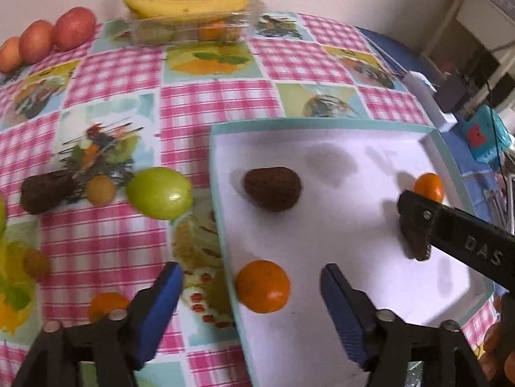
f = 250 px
nearer item, the small brown fruit at (275, 188) vs the orange at (263, 285): The orange
the orange at (263, 285) width, estimated: 3 cm
the green fruit at (159, 192) compared to the tray at (354, 166), nearer: The green fruit
the small brown fruit at (275, 188) span across: 4 cm
